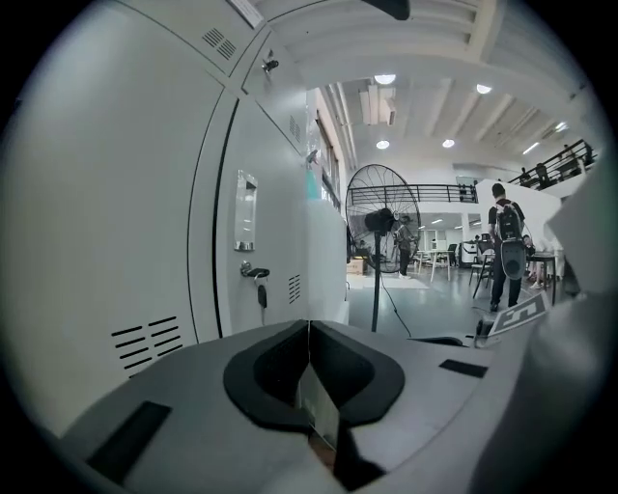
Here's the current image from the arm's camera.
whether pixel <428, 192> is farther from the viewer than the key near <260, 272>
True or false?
True
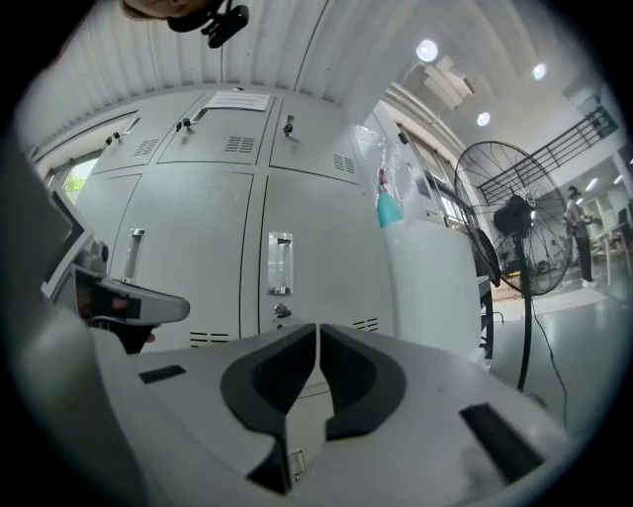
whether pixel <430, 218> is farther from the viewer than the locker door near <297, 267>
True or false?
True
